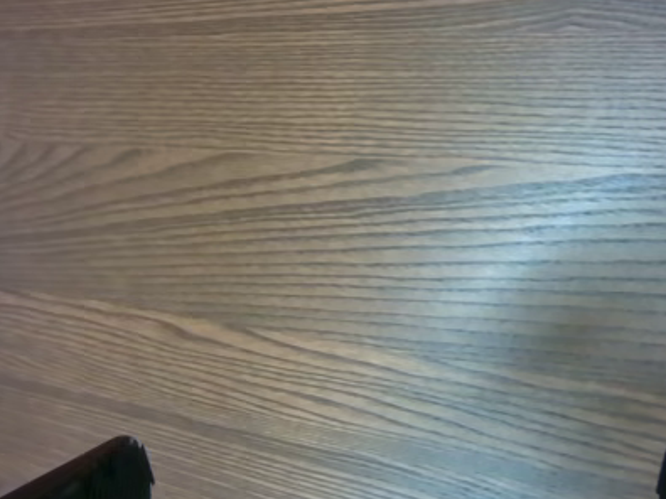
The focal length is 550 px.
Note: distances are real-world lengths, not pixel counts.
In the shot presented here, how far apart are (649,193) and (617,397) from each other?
115 millimetres

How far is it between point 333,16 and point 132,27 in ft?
0.538

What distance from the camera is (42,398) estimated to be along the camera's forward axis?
1.541 ft

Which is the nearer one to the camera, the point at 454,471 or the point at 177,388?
the point at 454,471

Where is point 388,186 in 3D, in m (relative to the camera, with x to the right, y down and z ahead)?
(0.036, -0.040, 0.344)

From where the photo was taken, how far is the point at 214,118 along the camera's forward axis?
0.400 meters

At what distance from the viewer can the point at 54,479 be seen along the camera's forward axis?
0.079 metres

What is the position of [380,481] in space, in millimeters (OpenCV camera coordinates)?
(31, 149, 345)

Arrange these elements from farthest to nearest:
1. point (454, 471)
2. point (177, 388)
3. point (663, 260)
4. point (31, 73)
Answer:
point (31, 73), point (177, 388), point (454, 471), point (663, 260)

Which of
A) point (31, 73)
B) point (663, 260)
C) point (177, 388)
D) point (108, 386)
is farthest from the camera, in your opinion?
point (31, 73)

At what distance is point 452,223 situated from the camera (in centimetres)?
32.6

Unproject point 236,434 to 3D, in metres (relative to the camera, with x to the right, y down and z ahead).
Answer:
(-0.066, 0.130, 0.392)

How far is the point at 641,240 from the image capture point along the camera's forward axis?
11.06 inches

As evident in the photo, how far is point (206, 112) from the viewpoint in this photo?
40.3cm

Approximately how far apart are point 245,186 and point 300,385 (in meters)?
0.141

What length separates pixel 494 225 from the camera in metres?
0.316

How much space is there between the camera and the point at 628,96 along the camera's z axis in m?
0.285

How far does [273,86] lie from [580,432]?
0.292 m

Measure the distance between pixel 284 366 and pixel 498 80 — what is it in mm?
229

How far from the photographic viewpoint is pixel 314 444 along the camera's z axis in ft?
1.199

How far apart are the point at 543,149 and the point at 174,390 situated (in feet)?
1.005

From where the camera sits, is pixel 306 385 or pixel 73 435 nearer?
pixel 306 385

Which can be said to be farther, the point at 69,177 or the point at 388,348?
the point at 69,177
